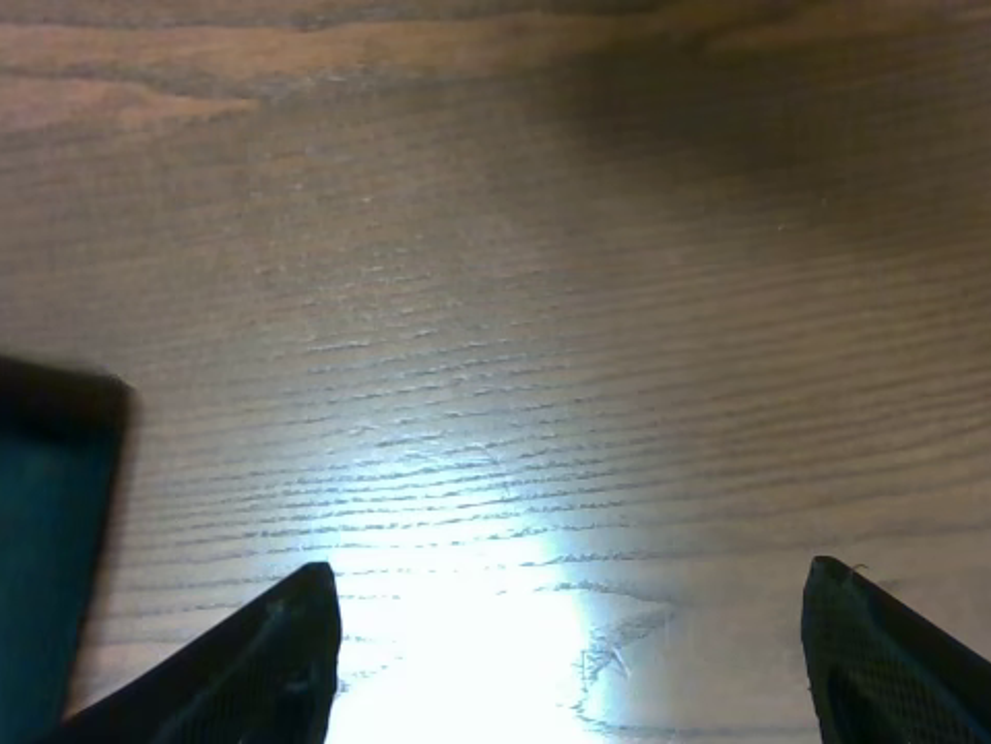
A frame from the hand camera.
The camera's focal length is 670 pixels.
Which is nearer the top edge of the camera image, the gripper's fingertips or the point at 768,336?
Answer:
The point at 768,336 is nearer the top of the camera image than the gripper's fingertips.
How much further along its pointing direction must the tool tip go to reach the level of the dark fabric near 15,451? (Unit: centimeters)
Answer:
11.1 cm.
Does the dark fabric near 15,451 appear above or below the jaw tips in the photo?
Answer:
The dark fabric near 15,451 appears above the jaw tips in the photo.
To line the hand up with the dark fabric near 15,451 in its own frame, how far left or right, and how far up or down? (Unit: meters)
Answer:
Move 0.179 m to the left and 0.042 m down.
